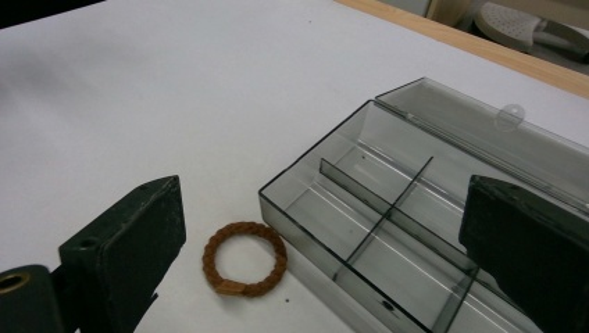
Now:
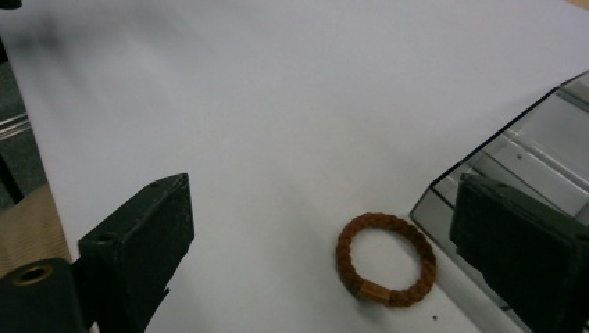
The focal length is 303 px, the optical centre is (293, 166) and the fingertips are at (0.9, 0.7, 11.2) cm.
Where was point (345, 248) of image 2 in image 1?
[208, 257]
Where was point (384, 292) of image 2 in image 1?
[240, 286]
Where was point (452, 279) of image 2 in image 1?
[301, 266]
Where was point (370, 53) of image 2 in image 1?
[242, 83]
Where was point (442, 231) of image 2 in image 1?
[286, 228]
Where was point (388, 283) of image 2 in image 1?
[248, 279]
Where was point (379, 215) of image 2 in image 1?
[240, 224]
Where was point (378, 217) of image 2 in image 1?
[238, 225]
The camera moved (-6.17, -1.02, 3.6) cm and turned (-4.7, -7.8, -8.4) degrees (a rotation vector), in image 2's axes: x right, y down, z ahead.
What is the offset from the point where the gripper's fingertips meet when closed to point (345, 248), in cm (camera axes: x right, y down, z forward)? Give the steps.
In image 1: (208, 257)
Lens distortion: small
Without the rotation = (208, 257) rotated by (4.7, 7.8, 8.4) degrees = (242, 219)
Parallax in x = 242 - 345 = -103 px
Pixels from centre = 242 - 293 = -51 px
Depth = (focal length * move right - pixels from centre * move ahead) / parallax = (303 * (-6.17) - (-51) * 3.6) / (-103) = (-1869.51 - (-183.6)) / (-103) = -1685.91 / (-103) = 16.4 cm
Right of the camera = (x - centre x) * depth / focal length = (345 - 293) * 16.4 / 303 = 2.8 cm
Down from the camera = (y - centre y) * depth / focal length = (248 - 166) * 16.4 / 303 = 4.4 cm
Offset = (right, down, depth) - fingertips = (2.8, 4.4, 16.4) - (0.9, 0.7, 11.2) = (1.9, 3.7, 5.2) cm
Between the fingers? no
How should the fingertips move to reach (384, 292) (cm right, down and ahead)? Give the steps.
In image 1: (240, 286)
Lens distortion: small
Without the rotation = (240, 286) rotated by (4.7, 7.8, 8.4) degrees = (268, 251)
Parallax in x = 268 - 384 = -116 px
Pixels from centre = 268 - 293 = -25 px
Depth = (focal length * move right - pixels from centre * move ahead) / parallax = (303 * (-6.17) - (-25) * 3.6) / (-116) = (-1869.51 - (-90)) / (-116) = -1779.51 / (-116) = 15.3 cm
Right of the camera = (x - centre x) * depth / focal length = (384 - 293) * 15.3 / 303 = 4.6 cm
Down from the camera = (y - centre y) * depth / focal length = (292 - 166) * 15.3 / 303 = 6.4 cm
Offset = (right, down, depth) - fingertips = (4.6, 6.4, 15.3) - (0.9, 0.7, 11.2) = (3.7, 5.7, 4.1) cm
Between the fingers? no
